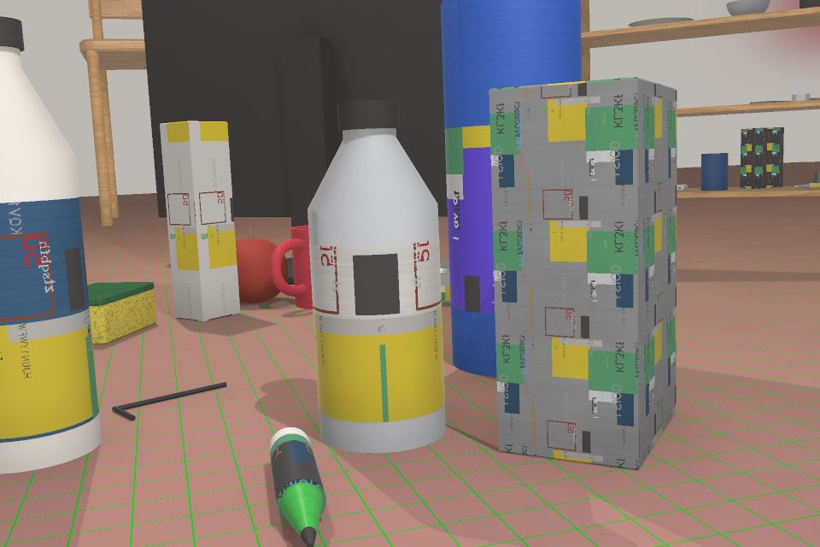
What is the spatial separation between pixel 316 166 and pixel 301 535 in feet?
2.40

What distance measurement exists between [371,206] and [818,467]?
0.734 feet

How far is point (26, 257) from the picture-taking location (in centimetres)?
38.2

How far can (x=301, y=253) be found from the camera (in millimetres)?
791

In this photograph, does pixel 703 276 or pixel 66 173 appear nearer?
pixel 66 173

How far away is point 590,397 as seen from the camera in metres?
0.37

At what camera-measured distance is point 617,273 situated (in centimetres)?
35.4

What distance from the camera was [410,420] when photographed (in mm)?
398

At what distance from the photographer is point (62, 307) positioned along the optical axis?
39.7 cm

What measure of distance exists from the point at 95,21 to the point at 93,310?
6.589 ft

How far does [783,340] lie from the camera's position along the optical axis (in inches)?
23.27

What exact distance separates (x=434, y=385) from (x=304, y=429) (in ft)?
0.26

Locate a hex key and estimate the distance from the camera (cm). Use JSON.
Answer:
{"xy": [162, 398], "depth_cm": 49.9}

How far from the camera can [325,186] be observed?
39.7 cm

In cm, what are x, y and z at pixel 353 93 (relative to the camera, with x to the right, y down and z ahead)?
(-6.6, -21.0, 97.9)

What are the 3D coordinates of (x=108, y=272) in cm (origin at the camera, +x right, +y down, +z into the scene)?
(-41.2, -0.2, 115.0)

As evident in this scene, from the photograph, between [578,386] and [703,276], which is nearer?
[578,386]

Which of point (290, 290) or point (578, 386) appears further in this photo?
point (290, 290)
